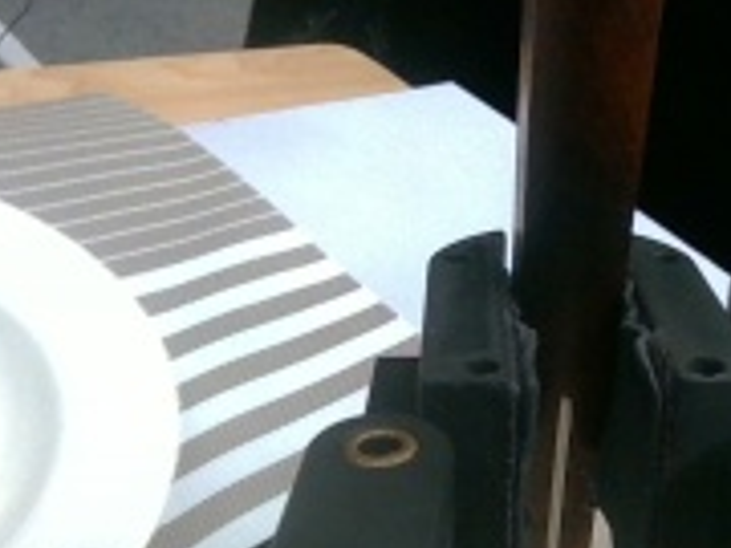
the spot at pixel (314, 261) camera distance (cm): 39.7
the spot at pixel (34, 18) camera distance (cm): 185.7
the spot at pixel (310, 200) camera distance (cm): 43.7
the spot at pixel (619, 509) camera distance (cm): 8.7
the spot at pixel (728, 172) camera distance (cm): 92.3
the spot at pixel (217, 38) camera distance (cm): 204.1
